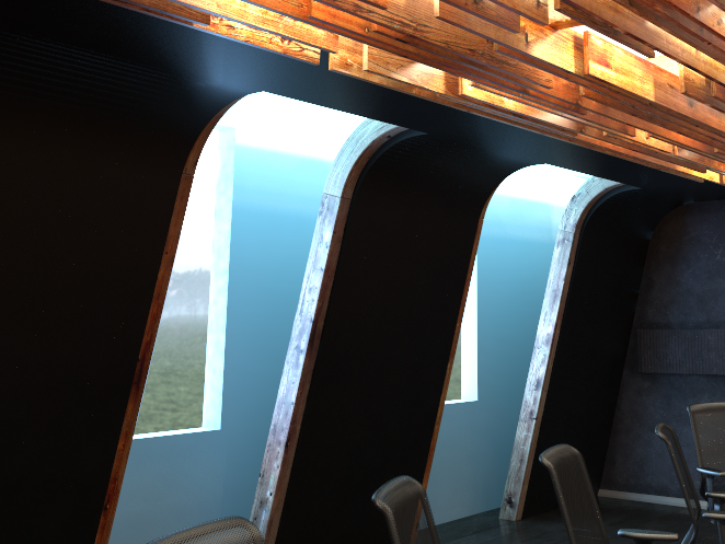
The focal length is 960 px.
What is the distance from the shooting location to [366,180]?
6.68m

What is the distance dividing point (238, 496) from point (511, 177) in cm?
473

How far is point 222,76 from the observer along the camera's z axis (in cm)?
487

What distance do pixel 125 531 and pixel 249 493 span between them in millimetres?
1072

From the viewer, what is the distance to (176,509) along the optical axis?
710cm

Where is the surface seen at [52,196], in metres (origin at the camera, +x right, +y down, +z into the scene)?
(-1.57, -0.39, 5.03)

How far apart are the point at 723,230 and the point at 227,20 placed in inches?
293

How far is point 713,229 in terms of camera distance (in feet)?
32.4

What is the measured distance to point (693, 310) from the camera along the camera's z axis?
1002cm

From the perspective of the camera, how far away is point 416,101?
17.5ft

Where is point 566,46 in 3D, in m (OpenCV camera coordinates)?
(0.91, -0.99, 4.15)

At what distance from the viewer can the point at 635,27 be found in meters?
3.58

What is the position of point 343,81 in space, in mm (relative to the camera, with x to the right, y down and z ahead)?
(-105, -977, 4915)

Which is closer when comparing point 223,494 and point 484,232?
point 223,494

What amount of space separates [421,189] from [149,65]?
9.52ft

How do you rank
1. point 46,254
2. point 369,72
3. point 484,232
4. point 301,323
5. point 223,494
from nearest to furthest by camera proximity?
point 369,72 < point 46,254 < point 301,323 < point 223,494 < point 484,232

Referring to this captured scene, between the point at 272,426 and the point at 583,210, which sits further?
the point at 583,210

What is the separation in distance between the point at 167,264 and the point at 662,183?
4.73 metres

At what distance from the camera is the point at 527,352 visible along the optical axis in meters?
10.6

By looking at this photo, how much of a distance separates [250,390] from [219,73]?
3.34m

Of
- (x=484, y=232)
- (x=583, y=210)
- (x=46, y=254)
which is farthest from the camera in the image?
(x=484, y=232)

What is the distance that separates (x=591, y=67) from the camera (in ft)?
13.7

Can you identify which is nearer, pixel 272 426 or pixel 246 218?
pixel 272 426
